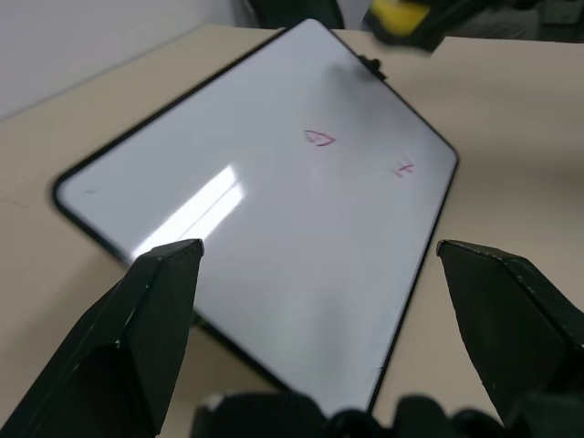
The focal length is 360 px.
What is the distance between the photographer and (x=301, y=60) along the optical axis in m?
0.29

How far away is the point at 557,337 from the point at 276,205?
0.18 m

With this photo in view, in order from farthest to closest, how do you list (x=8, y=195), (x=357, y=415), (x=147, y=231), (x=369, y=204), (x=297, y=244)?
(x=8, y=195)
(x=369, y=204)
(x=297, y=244)
(x=147, y=231)
(x=357, y=415)

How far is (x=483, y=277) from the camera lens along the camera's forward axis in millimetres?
81

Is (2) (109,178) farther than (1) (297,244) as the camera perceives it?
No

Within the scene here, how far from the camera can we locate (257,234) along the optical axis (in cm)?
21.0

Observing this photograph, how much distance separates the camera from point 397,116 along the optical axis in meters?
0.33

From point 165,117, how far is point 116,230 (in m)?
0.08

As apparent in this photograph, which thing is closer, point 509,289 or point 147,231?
point 509,289

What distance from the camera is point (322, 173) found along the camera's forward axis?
0.834 feet

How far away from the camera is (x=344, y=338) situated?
0.21m

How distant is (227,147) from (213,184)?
3.0 cm

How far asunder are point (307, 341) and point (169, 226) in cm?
9.8

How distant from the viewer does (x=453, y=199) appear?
320 mm

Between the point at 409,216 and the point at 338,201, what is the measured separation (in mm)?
67

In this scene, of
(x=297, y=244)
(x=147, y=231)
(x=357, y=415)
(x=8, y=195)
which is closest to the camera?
(x=357, y=415)

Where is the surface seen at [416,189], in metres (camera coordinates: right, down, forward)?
(0.104, -0.027, 0.297)

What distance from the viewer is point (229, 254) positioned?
196 millimetres

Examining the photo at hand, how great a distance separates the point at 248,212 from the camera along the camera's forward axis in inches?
8.39

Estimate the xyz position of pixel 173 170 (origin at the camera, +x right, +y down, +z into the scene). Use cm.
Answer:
(-6.6, -2.9, 20.1)

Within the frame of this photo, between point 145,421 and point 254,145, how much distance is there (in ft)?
0.63

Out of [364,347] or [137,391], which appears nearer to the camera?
[137,391]

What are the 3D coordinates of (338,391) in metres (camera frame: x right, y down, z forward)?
(0.026, 0.093, 0.194)
